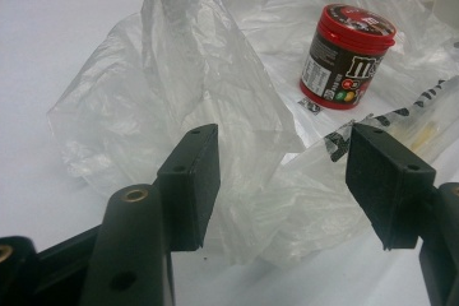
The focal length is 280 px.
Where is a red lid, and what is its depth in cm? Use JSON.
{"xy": [358, 26], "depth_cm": 21.9}
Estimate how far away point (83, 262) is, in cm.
6.5
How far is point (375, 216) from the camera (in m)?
0.09
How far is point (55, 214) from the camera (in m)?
0.15
